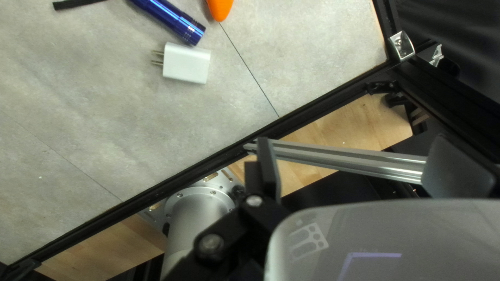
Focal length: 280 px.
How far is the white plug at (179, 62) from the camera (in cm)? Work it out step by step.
Physical span ≈ 3.9 cm
Edges: (177, 79), (183, 46)
Apparent span = √((183 − 177)² + (79 − 46)²) = 34 px
Distance = focal length × physical span / apparent span = 280 × 3.9 / 34 = 32.1 cm
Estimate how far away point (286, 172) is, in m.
0.466
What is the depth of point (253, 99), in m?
0.386
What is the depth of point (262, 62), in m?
0.356
